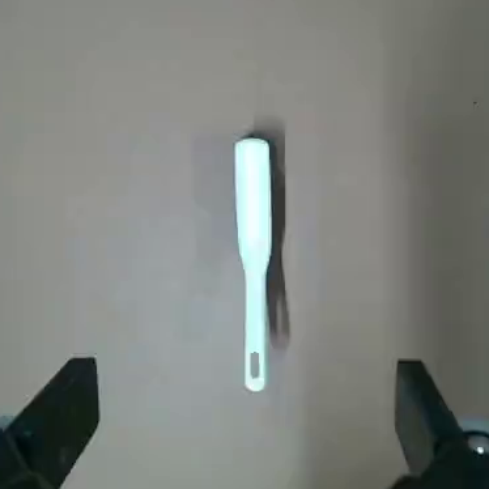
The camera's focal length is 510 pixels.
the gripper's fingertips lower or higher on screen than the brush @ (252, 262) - lower
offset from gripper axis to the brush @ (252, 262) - 2.5 cm to the left and 6.6 cm down
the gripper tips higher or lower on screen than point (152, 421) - higher
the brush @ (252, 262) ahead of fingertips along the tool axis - 40.4 cm
